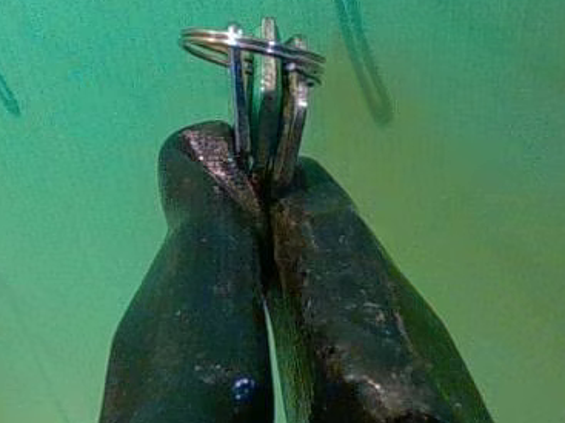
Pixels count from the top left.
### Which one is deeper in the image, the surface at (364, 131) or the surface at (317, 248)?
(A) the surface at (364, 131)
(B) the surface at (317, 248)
A

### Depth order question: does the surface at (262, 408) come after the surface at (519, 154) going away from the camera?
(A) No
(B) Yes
A

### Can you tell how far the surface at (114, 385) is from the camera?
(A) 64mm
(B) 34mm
A

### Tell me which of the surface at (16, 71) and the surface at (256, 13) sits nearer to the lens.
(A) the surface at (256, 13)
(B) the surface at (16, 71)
A

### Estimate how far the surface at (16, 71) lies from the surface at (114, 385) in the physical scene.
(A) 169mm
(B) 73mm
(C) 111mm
C

